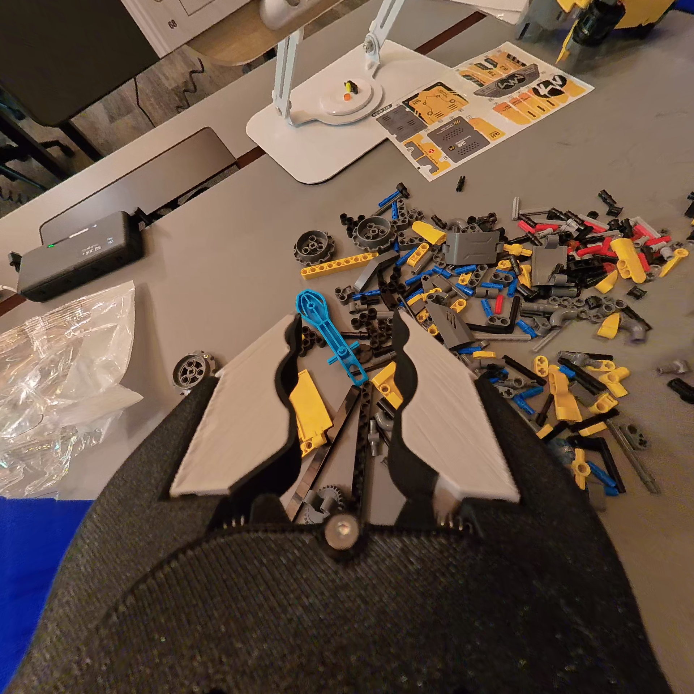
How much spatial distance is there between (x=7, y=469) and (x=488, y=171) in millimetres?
480

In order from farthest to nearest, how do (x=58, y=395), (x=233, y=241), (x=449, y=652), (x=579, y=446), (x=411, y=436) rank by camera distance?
(x=233, y=241) > (x=58, y=395) > (x=579, y=446) > (x=411, y=436) > (x=449, y=652)

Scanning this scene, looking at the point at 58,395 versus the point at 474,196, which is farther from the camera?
the point at 474,196

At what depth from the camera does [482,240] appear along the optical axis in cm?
22.9

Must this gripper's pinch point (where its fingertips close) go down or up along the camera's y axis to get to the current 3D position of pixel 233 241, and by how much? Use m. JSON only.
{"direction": "up", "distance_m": 0.095}

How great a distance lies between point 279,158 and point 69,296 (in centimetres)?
27.7

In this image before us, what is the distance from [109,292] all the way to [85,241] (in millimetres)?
75

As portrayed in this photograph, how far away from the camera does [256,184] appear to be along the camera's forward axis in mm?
330

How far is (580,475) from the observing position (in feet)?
0.57

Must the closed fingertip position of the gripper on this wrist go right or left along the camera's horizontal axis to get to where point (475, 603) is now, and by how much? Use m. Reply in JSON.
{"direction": "right", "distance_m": 0.019}

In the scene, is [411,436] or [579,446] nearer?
[411,436]

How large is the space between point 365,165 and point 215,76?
237.5 centimetres

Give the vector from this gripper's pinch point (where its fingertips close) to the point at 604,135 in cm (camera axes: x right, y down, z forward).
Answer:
(23.8, -18.1, 11.7)

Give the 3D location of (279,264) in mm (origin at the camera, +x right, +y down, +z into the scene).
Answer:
(-66, -81, 283)

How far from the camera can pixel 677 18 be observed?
30.6 cm

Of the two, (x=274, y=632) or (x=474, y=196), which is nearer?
(x=274, y=632)

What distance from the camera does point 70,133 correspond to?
4.448ft

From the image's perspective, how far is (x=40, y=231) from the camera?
1.217 feet

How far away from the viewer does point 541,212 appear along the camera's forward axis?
0.25 meters

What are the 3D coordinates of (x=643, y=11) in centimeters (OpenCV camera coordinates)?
(27.6, -31.2, 27.1)

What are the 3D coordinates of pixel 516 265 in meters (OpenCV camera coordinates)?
(0.132, -0.064, 0.227)

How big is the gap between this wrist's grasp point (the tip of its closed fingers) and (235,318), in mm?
155

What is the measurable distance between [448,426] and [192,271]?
1.003ft

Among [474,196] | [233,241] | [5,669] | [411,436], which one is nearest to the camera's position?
[411,436]

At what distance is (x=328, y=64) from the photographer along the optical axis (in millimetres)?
390

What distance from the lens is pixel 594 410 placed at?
0.19m

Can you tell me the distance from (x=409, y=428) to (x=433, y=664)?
4.4 cm
